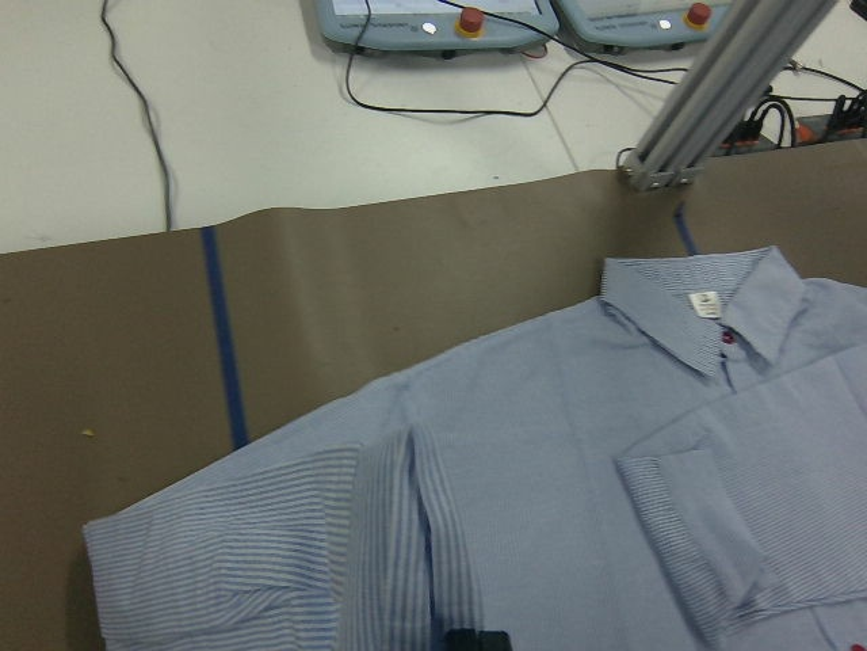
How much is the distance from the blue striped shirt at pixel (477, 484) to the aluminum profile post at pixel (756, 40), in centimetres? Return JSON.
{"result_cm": 36.4}

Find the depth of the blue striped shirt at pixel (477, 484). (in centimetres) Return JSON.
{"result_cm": 42.2}

